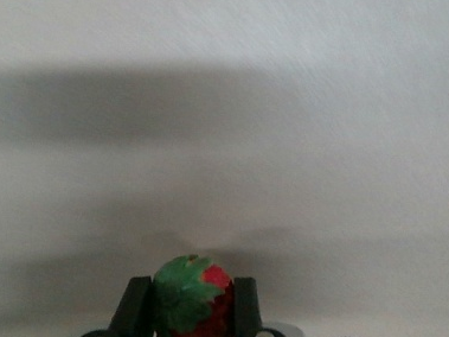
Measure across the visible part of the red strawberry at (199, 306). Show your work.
Real size ≈ 2.5 cm
Edges: (155, 306), (232, 306)
Apparent size = 232 − 155 = 77 px
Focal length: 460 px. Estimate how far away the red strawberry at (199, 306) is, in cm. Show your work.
Distance = focal length × real size ÷ apparent size = 460 × 2.5 ÷ 77 = 14.9 cm
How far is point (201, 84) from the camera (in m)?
0.170
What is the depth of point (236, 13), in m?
0.167
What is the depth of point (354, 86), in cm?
17.2
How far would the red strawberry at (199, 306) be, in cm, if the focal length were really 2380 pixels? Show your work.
Distance = focal length × real size ÷ apparent size = 2380 × 2.5 ÷ 77 = 77.3 cm
